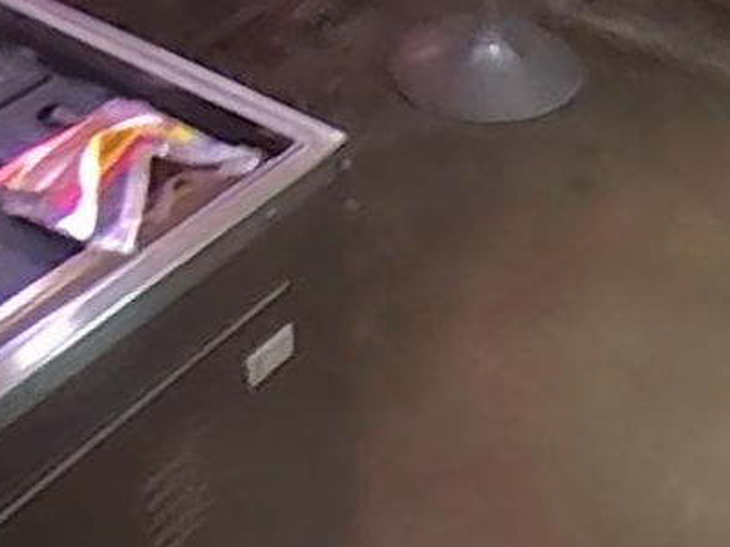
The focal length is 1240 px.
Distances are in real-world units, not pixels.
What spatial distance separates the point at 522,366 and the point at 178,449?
1.11 metres

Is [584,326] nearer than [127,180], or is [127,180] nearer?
[127,180]

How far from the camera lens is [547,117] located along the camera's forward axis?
2348 mm

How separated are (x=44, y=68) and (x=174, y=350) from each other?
12.71 inches

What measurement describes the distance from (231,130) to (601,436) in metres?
1.07

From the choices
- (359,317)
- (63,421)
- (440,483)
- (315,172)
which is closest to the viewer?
(63,421)

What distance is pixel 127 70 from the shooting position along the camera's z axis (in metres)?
0.99

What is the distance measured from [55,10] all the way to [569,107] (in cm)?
149.5

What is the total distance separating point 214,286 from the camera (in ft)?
2.74

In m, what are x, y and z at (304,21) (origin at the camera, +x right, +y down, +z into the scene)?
(-0.126, -0.529, 2.602)

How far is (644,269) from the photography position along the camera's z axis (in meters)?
2.09

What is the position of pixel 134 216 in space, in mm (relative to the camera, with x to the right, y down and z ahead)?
(-155, -38, 846)

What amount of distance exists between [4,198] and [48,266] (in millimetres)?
69

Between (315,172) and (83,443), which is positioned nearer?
(83,443)

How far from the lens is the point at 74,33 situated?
1.01 metres

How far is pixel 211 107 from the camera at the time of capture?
945 mm

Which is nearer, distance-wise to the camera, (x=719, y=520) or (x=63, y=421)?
(x=63, y=421)

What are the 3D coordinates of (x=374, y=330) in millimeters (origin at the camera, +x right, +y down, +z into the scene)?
(14, 87, 1906)

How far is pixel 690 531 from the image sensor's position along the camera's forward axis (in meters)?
1.71

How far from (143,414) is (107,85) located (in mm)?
308

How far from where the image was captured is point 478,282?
205.0 centimetres

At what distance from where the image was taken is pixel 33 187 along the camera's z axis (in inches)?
34.52

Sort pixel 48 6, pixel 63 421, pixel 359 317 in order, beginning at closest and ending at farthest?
1. pixel 63 421
2. pixel 48 6
3. pixel 359 317
